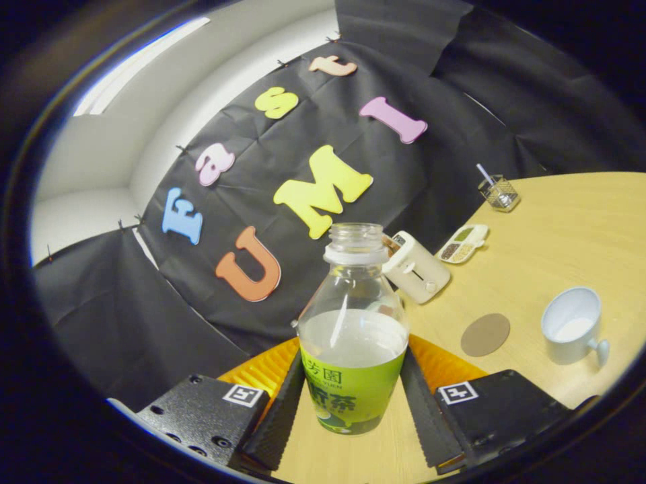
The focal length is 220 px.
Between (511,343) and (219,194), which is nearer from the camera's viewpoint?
(511,343)

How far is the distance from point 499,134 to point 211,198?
4.533ft

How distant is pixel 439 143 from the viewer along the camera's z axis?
2.257ft

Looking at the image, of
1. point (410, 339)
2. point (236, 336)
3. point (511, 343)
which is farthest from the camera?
point (236, 336)

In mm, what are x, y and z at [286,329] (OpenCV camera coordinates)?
(-167, 426, 859)

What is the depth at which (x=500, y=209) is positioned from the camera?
482 millimetres

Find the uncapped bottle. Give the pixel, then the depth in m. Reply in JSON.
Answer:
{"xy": [353, 329], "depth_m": 0.092}

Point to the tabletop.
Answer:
[564, 222]

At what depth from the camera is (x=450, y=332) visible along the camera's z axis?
0.33 metres

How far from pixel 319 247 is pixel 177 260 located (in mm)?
771

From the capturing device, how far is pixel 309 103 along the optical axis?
815 millimetres

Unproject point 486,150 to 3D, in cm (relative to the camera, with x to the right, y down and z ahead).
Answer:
(66.4, -45.8, 63.1)

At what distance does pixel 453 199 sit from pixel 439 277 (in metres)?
0.41

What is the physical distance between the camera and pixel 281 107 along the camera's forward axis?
847 mm

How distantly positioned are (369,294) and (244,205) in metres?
0.90

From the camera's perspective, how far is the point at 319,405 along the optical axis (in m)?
0.10

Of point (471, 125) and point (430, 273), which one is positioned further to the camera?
point (471, 125)

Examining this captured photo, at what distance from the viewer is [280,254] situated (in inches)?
33.65

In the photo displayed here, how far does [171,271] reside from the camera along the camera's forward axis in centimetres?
93.1
